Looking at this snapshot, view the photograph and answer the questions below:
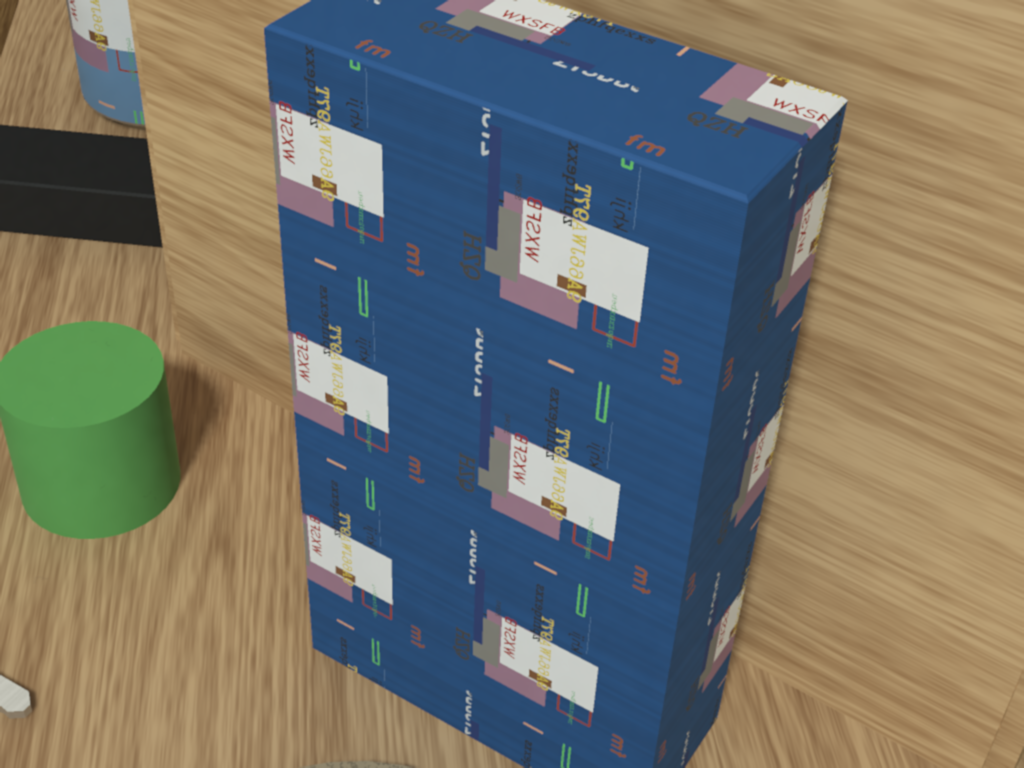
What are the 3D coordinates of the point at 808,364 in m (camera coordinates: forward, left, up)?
(0.307, -0.062, 0.004)

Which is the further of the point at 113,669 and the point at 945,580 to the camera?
the point at 113,669

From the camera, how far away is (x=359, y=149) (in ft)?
0.853

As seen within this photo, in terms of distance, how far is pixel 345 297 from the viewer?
11.20 inches

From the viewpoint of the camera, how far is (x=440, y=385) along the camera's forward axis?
0.283m

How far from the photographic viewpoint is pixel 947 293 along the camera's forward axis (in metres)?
0.277

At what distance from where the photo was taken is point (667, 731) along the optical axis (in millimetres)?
312

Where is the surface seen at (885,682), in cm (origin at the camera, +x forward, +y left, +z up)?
(34.3, -8.8, -7.0)

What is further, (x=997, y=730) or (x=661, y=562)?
(x=997, y=730)

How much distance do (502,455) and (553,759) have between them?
0.287 ft

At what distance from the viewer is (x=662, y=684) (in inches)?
11.64

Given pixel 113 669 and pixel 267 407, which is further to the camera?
pixel 267 407

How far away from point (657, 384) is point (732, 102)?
4.9 cm

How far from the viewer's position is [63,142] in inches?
19.85

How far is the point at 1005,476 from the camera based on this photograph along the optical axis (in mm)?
292

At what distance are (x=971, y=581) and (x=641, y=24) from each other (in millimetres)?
136

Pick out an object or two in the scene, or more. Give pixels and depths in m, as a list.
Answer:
- cylinder (89, 428): 0.368 m

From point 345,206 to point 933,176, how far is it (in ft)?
0.354
